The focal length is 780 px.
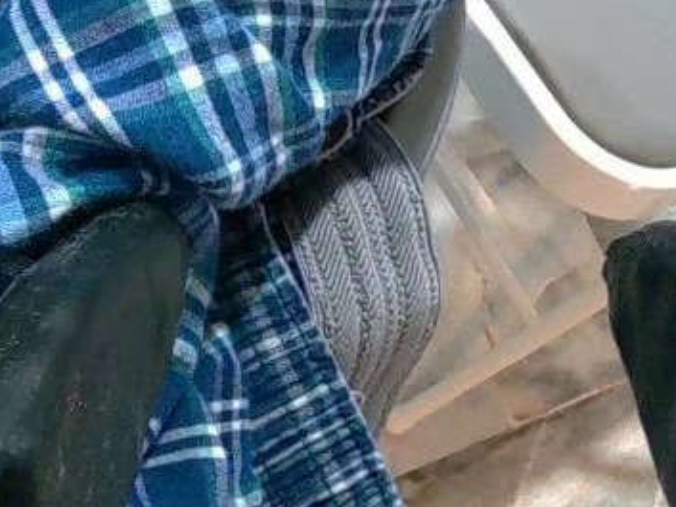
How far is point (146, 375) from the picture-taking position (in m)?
0.09

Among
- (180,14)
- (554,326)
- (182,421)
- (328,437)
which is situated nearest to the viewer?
(180,14)

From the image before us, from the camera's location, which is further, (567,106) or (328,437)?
(567,106)

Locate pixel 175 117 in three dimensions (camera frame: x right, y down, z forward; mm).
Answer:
(-20, -17, 94)

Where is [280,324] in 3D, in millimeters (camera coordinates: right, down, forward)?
(-10, 12, 136)

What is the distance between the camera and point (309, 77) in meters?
0.12

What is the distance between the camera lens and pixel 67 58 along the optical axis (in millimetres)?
91

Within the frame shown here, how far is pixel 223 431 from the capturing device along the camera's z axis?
0.388ft

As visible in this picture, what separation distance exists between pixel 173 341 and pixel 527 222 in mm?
804

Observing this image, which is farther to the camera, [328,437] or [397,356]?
[397,356]

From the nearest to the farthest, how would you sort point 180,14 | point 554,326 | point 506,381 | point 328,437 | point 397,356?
point 180,14 < point 328,437 < point 397,356 < point 554,326 < point 506,381

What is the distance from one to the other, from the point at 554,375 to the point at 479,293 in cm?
11.3

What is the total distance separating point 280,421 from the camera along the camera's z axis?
13.5 centimetres

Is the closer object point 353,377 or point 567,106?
point 353,377

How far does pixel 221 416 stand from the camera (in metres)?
0.12

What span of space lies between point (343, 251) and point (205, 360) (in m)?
0.04

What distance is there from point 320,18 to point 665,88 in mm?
373

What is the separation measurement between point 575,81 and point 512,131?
0.04 m

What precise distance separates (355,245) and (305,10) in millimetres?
55

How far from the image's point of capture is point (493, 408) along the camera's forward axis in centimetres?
77.3

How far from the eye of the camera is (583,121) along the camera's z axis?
40.6 cm

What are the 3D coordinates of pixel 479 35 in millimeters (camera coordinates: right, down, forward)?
(80, -122, 426)

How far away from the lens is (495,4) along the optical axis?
1.408ft
